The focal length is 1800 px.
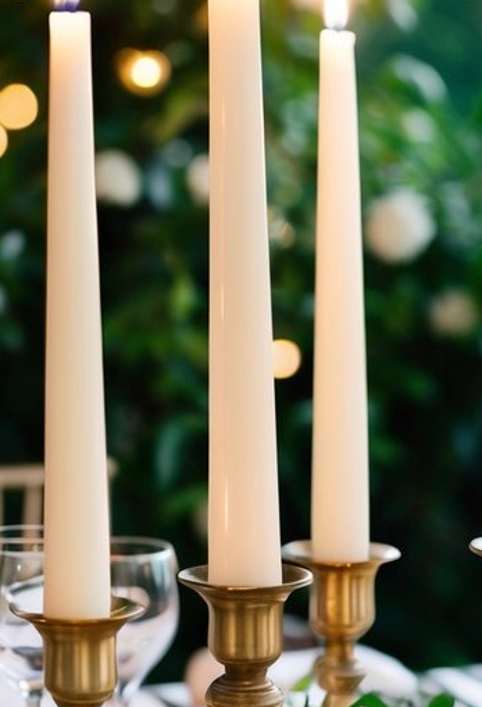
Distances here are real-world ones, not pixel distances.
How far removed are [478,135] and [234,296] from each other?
217 cm

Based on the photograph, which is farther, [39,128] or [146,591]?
[39,128]

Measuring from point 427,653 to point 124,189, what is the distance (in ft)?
2.90

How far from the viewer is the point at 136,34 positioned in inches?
110

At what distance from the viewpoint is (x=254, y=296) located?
928 millimetres

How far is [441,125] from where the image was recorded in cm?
299

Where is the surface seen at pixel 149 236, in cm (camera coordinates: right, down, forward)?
(-14, -18, 279)

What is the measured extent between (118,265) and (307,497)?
47cm

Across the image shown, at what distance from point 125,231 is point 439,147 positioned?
537 mm

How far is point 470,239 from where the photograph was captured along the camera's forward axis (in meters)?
2.81

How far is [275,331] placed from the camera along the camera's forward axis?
282cm

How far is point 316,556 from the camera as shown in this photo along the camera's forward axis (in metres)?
1.11

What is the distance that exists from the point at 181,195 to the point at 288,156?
18 cm

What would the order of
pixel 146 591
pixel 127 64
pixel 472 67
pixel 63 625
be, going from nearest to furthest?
1. pixel 63 625
2. pixel 146 591
3. pixel 127 64
4. pixel 472 67

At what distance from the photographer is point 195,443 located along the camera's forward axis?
114 inches

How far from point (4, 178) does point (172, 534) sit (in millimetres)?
620

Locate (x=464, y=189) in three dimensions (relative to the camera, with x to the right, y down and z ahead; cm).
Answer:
(36, -26, 288)

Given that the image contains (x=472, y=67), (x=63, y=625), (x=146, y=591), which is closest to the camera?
(x=63, y=625)

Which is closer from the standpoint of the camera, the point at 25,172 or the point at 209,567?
the point at 209,567

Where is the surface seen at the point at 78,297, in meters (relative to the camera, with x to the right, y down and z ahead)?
(-0.08, -0.03, 0.91)

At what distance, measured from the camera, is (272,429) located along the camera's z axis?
0.95 m

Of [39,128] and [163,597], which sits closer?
[163,597]

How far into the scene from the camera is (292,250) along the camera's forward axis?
2808 mm
